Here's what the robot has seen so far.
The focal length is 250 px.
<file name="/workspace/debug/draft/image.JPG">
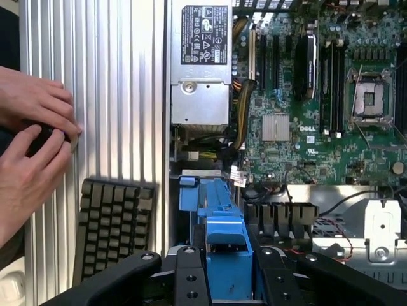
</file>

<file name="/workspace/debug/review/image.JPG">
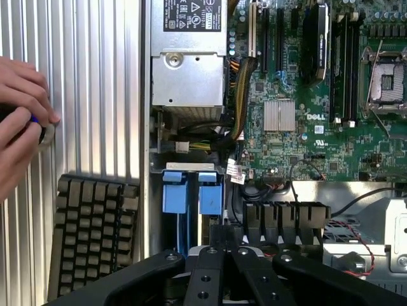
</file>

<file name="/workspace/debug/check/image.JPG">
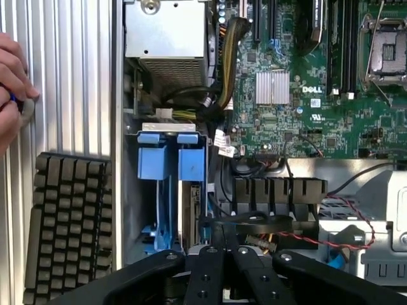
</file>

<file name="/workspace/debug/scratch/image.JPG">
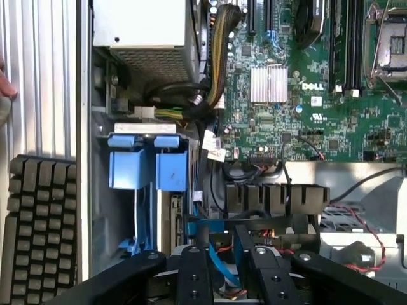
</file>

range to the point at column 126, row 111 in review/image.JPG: 0.39 meters
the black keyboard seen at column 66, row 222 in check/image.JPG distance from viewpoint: 0.35 meters
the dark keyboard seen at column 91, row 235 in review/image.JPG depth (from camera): 0.37 meters
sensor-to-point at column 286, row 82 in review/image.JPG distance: 0.36 meters
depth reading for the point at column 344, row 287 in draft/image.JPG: 0.08 meters
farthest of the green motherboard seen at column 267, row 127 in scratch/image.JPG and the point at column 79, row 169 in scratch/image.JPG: The green motherboard seen at column 267, row 127 in scratch/image.JPG
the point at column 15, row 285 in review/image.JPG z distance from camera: 0.41 meters
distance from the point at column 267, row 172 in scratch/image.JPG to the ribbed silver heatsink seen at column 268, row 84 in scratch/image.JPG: 0.11 meters
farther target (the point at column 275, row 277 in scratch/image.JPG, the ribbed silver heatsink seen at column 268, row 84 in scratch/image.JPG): The ribbed silver heatsink seen at column 268, row 84 in scratch/image.JPG
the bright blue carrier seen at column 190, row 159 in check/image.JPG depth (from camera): 0.21 meters
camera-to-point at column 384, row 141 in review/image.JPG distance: 0.36 meters
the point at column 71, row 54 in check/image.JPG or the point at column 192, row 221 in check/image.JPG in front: The point at column 192, row 221 in check/image.JPG
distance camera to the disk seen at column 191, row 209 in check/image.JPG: 0.21 meters
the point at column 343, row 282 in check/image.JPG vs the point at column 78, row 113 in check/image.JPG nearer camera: The point at column 343, row 282 in check/image.JPG
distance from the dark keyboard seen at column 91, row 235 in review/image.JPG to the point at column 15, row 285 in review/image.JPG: 0.18 meters
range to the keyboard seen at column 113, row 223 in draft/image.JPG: 0.42 meters
